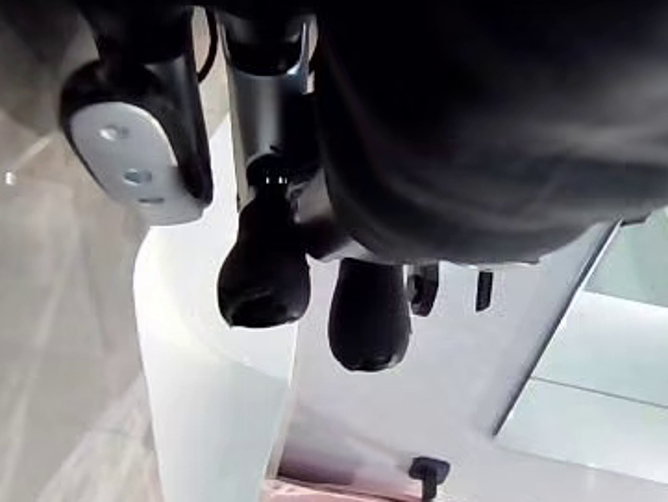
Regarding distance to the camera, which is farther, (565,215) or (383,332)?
(383,332)

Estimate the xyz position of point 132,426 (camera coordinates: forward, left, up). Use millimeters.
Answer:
(138, 50, -43)

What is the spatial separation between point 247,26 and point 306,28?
11mm

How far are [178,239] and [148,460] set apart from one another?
0.085 metres

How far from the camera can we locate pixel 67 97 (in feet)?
0.280

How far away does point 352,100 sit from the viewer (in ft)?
0.209

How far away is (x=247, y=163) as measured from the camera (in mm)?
105

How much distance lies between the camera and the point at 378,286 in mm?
116

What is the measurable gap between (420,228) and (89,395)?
0.276 feet

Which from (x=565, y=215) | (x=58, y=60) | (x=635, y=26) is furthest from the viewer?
(x=58, y=60)

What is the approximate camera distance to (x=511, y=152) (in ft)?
0.197

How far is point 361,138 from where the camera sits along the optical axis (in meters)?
0.066

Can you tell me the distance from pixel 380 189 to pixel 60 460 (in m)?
0.089

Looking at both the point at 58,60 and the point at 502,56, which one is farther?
the point at 58,60

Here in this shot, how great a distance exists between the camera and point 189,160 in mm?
101

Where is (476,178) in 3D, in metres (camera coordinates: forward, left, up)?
(0.064, -0.016, 0.008)

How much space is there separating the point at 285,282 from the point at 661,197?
60 mm

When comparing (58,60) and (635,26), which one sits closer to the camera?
(635,26)

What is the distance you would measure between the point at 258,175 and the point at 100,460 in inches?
3.00

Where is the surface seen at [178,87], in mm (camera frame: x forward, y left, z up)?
(89, 25, 26)

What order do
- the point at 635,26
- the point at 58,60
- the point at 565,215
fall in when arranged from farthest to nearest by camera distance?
the point at 58,60 → the point at 565,215 → the point at 635,26

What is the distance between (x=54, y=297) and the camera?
0.334 ft

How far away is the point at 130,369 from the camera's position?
0.433 ft
